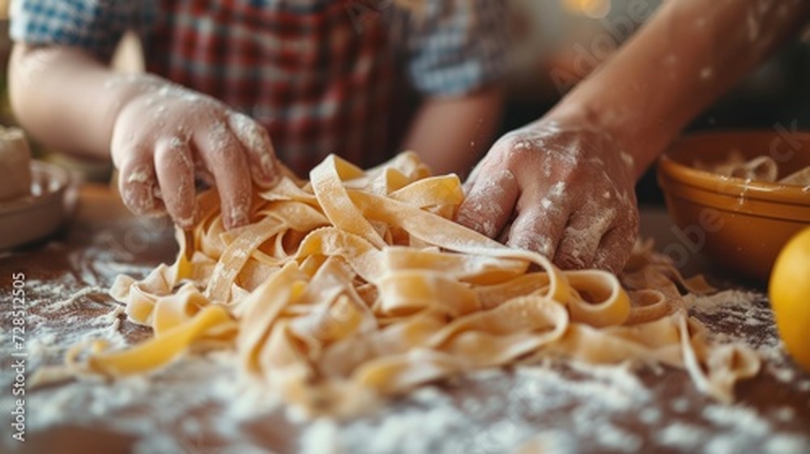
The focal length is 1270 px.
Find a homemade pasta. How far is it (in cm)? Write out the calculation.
Pixel: (394, 299)
Edge pixels: (117, 279), (758, 362)
Size in pixels = sqrt((758 - 117)^2 + (362 - 279)^2) = 646 px
Actual size ≈ 33.0 cm
Distance = focal length * actual size / size in pixels = 1270 * 33.0 / 646 = 64.9 cm
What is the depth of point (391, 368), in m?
0.59
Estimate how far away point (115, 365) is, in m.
0.61
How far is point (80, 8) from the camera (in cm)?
88.1
